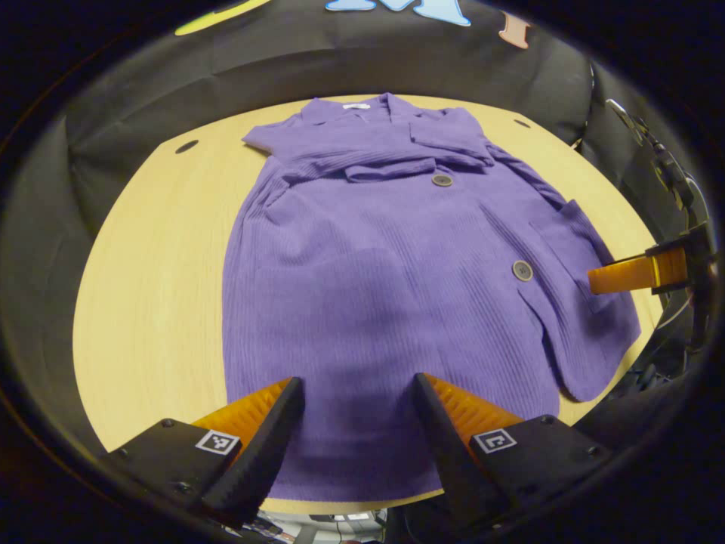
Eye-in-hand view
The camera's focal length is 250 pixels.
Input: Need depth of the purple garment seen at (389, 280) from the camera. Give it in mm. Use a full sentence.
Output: The purple garment seen at (389, 280) is at a depth of 171 mm.
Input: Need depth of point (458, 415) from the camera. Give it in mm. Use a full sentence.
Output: Seen from the camera, point (458, 415) lies at a depth of 88 mm.
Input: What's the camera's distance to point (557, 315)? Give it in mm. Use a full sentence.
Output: The depth at point (557, 315) is 158 mm.
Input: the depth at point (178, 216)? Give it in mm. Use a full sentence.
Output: The estimated depth of point (178, 216) from the camera is 236 mm.
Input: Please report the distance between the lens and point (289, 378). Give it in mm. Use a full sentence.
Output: In this image, the depth of point (289, 378) is roughly 131 mm.
